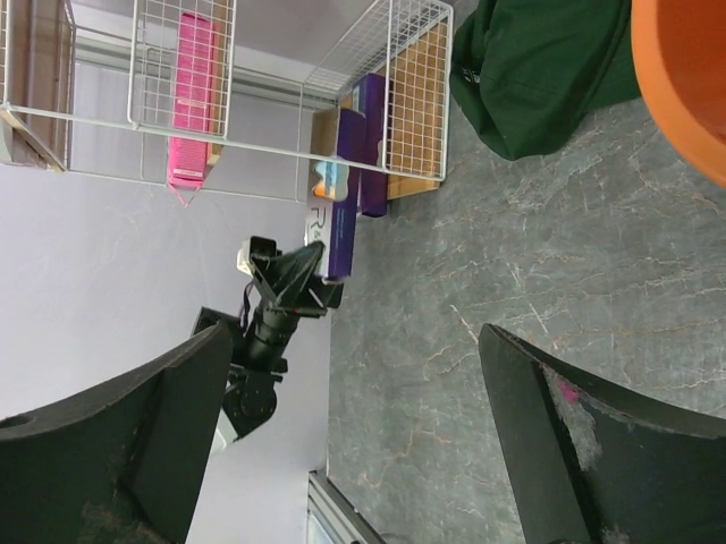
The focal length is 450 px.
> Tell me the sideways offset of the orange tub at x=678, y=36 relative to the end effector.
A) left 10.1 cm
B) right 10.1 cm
B) right 10.1 cm
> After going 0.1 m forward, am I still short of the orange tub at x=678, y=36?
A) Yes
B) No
B) No
